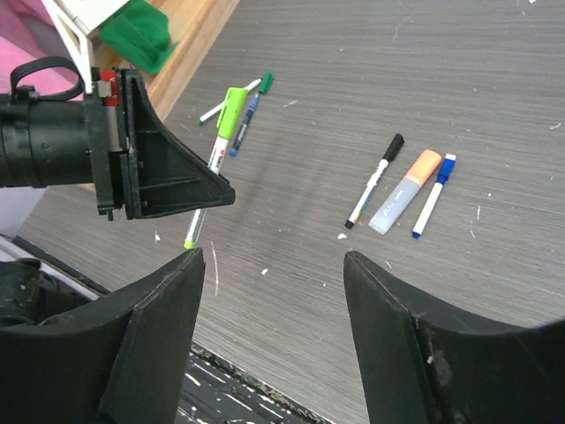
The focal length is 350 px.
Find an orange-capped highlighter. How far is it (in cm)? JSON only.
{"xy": [420, 171], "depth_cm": 40.5}
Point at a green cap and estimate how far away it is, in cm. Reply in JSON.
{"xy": [236, 96], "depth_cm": 26.3}
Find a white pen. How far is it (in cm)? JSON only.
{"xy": [448, 165], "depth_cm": 40.1}
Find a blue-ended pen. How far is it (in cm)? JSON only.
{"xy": [250, 112], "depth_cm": 55.7}
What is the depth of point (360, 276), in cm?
12.2
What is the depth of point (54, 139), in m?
0.211
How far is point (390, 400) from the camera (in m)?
0.090
